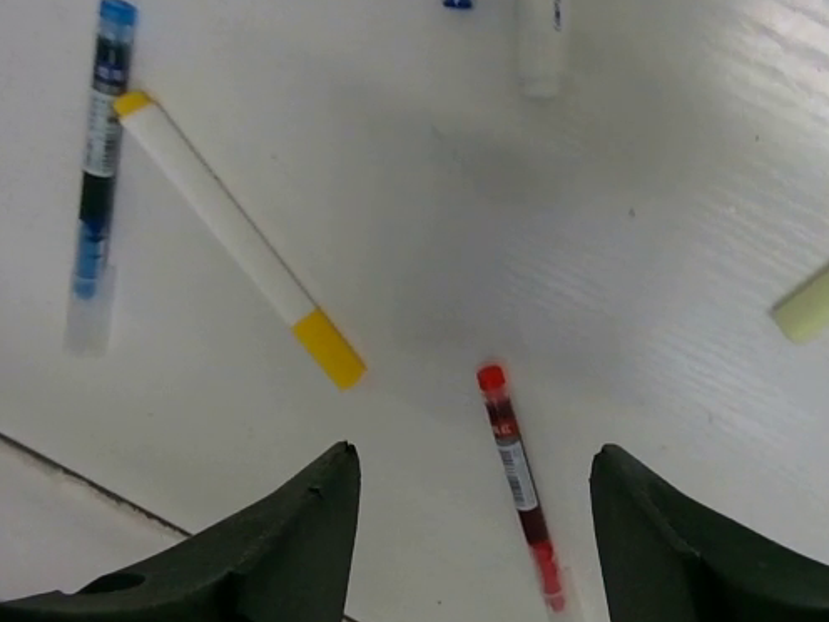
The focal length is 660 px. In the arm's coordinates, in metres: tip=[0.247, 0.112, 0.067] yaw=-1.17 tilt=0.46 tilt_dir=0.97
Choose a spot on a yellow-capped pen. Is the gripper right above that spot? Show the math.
Yellow-capped pen: pixel (146, 122)
Going straight down, the gripper lands at: (540, 315)
Offset right in the picture ≈ -0.132 m
Offset up in the picture ≈ 0.059 m
Picture right, in the arm's axes = (cos(yaw), sin(yaw)) = (cos(-1.17), sin(-1.17)) = (0.390, -0.921)
Picture up, in the arm's axes = (-sin(yaw), cos(yaw)) = (0.921, 0.390)
Move = offset right × picture right + offset up × picture up = -0.132 × (0.390, -0.921) + 0.059 × (0.921, 0.390) = (0.003, 0.145) m
Goal = tip + move = (0.247, 0.112) + (0.003, 0.145) = (0.250, 0.257) m
Distance to move = √(0.003² + 0.145²) = 0.145 m
Lined up (within 0.02 m)? 0.145 ≥ 0.02, so no
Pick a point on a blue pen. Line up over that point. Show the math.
Blue pen: pixel (116, 10)
Going straight down, the gripper lands at: (540, 315)
Offset right in the picture ≈ -0.136 m
Offset up in the picture ≈ 0.092 m
Picture right, in the arm's axes = (cos(yaw), sin(yaw)) = (cos(-1.17), sin(-1.17)) = (0.390, -0.921)
Picture up, in the arm's axes = (-sin(yaw), cos(yaw)) = (0.921, 0.390)
Move = offset right × picture right + offset up × picture up = -0.136 × (0.390, -0.921) + 0.092 × (0.921, 0.390) = (0.032, 0.161) m
Goal = tip + move = (0.247, 0.112) + (0.032, 0.161) = (0.279, 0.273) m
Distance to move = √(0.032² + 0.161²) = 0.164 m
Lined up before the move (within 0.02 m)? 0.164 ≥ 0.02, so no
